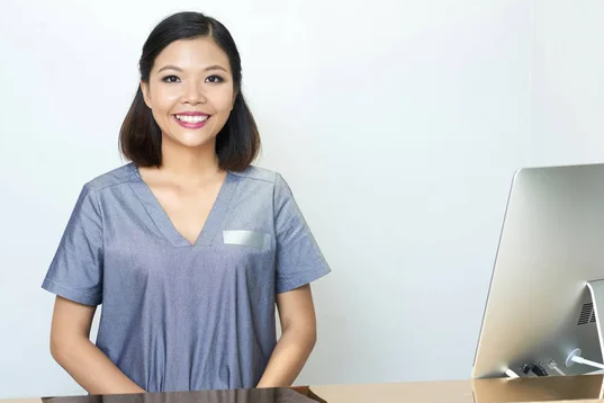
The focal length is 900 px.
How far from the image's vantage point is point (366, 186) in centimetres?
308

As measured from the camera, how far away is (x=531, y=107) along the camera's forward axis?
3.16m

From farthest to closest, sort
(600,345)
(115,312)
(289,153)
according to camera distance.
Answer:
(289,153) → (115,312) → (600,345)

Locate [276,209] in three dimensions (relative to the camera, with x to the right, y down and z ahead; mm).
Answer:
(-62, 20, 2156)

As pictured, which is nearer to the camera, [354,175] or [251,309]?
[251,309]

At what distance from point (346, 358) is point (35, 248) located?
1105 millimetres

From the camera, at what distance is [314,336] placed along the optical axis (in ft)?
6.98

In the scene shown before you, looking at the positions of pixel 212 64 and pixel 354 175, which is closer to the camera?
pixel 212 64

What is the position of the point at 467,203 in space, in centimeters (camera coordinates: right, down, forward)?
(58, 1, 315)

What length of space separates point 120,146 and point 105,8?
34.6 inches

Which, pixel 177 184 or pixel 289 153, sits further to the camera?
pixel 289 153

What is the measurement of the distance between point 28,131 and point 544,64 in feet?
5.66

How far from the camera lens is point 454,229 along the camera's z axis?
10.3 ft

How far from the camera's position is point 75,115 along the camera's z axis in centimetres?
288

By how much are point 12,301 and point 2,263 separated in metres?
0.12

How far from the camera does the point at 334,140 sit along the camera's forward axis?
9.96 feet

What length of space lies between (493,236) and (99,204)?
160cm

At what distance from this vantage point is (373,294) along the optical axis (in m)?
3.12

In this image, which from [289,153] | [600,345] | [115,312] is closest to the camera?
[600,345]

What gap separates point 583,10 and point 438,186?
2.46ft

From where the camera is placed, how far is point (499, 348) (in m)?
1.38

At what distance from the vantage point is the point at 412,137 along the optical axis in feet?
10.1

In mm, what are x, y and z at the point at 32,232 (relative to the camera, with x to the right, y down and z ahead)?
(-857, 98, 2879)
